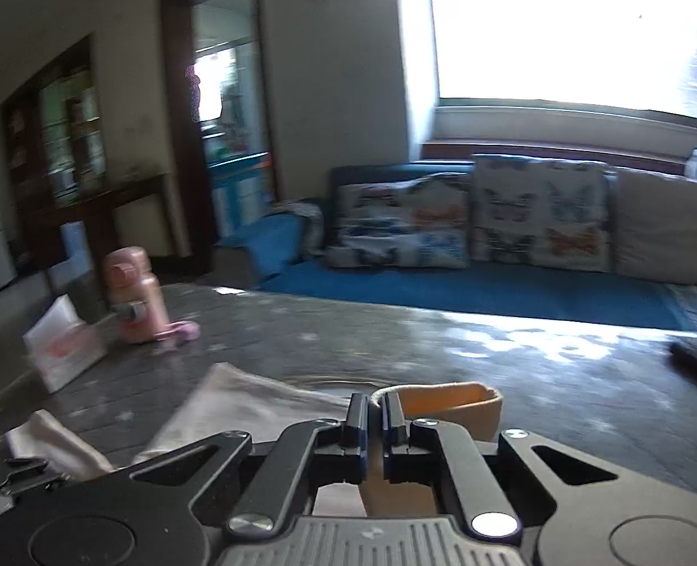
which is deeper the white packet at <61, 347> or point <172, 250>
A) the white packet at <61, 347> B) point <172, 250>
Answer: B
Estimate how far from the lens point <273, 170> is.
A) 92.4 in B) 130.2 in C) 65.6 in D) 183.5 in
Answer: A
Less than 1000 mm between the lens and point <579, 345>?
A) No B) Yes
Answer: B
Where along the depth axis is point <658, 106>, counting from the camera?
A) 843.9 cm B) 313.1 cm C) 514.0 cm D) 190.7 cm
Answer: D
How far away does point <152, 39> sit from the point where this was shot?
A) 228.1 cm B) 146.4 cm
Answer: A
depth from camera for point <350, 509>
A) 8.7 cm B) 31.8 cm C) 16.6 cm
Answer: B
